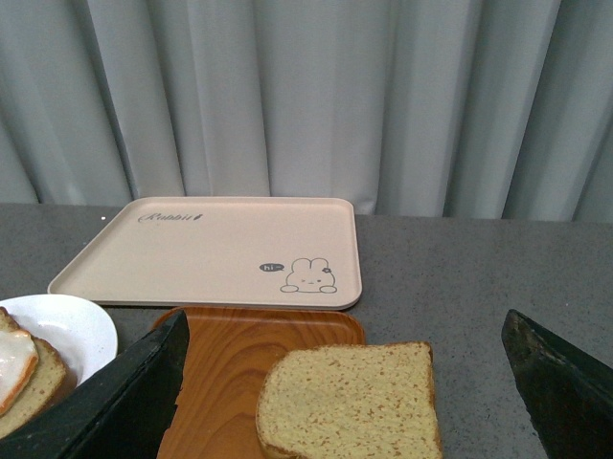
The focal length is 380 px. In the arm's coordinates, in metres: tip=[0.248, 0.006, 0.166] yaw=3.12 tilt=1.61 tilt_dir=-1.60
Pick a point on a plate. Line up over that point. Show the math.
Plate: at (75, 325)
Going straight down, the gripper lands: below the image
Offset right in the image ~ -0.251 m
Offset up in the image ~ 0.219 m
Image right, in the arm's axes = (cos(yaw), sin(yaw)) = (cos(3.12), sin(3.12)) = (-1.000, 0.022)
Image up, in the arm's axes = (-sin(yaw), cos(yaw)) = (-0.022, -1.000)
Move = offset right * image right + offset up * image up = -0.251 * (-1.000, 0.022) + 0.219 * (-0.022, -1.000) = (0.246, -0.225) m
Goal = tip + move = (0.248, 0.006) + (0.246, -0.225) = (0.494, -0.219) m
Length of the move = sqrt(0.246**2 + (-0.225)**2) = 0.333 m
Lined up to begin with (within 0.02 m)? 0.333 >= 0.02, so no
